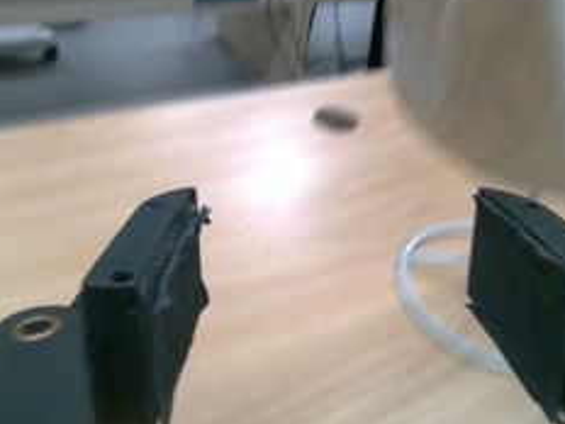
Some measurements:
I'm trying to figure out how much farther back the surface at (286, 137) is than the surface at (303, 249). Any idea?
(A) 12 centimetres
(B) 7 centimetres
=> (A) 12 centimetres
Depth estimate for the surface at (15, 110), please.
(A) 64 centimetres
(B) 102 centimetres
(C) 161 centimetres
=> (C) 161 centimetres
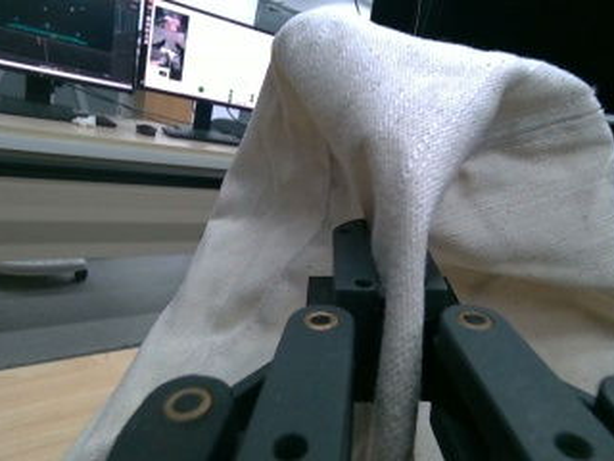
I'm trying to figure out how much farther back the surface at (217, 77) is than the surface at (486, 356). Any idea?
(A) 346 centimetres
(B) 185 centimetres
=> (B) 185 centimetres
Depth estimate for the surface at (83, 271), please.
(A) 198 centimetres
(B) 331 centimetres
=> (A) 198 centimetres
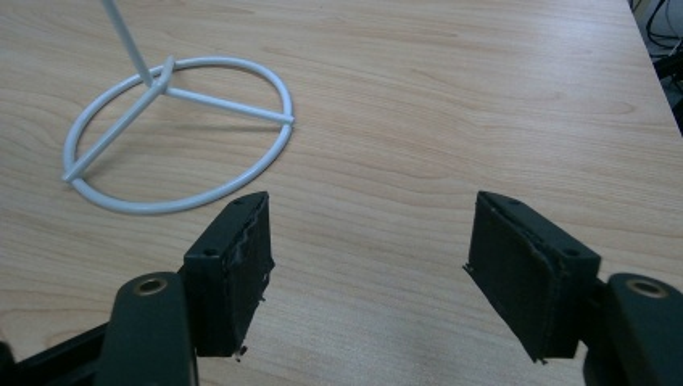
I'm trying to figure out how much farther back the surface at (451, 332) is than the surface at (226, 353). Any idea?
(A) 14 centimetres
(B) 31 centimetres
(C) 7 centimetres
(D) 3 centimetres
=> (C) 7 centimetres
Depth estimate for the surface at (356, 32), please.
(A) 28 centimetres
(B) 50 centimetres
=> (A) 28 centimetres
